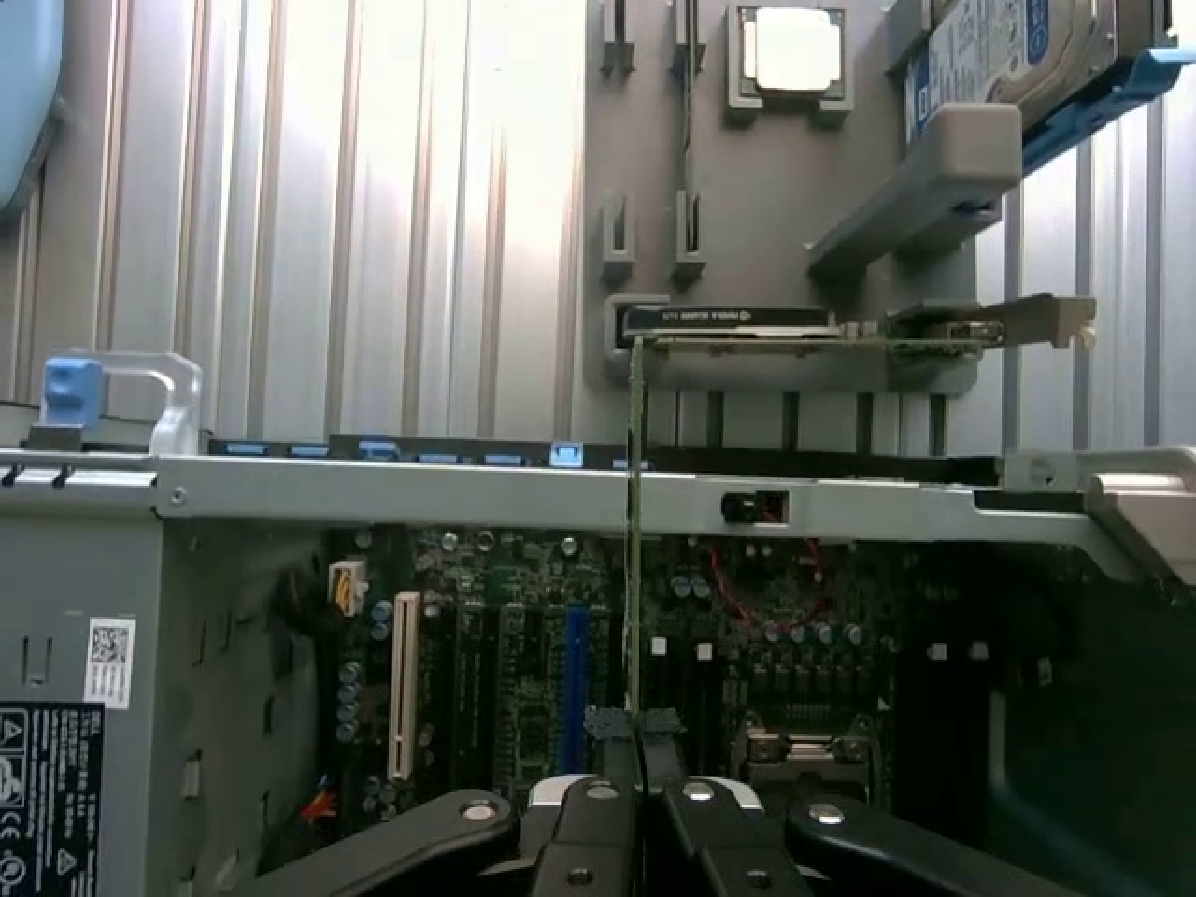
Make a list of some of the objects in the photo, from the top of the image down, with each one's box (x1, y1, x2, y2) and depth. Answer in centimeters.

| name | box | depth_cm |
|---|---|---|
| light blue plastic object | [1024, 49, 1196, 176] | 23.4 |
| light blue plastic object | [41, 357, 105, 430] | 21.7 |

